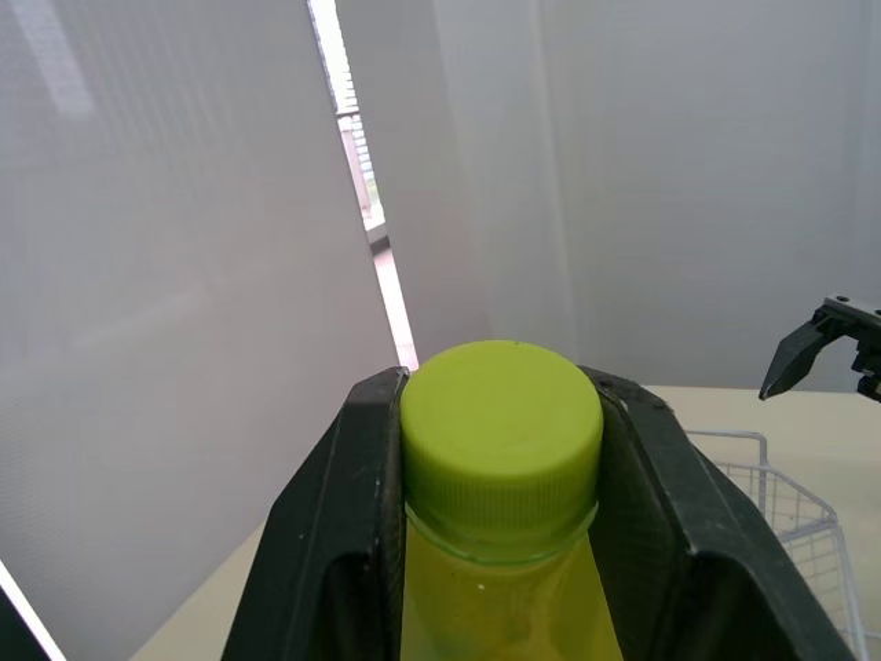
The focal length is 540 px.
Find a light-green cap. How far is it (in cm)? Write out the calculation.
Location: (500, 416)
Opposite edges: (501, 340), (501, 561)
Apparent span = 561 - 340 = 221 px
Physical span ≈ 3.5 cm
Distance = focal length · physical span / apparent span = 540 · 3.5 / 221 = 8.6 cm
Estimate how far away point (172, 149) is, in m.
0.634
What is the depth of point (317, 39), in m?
0.817
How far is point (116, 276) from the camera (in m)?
0.589
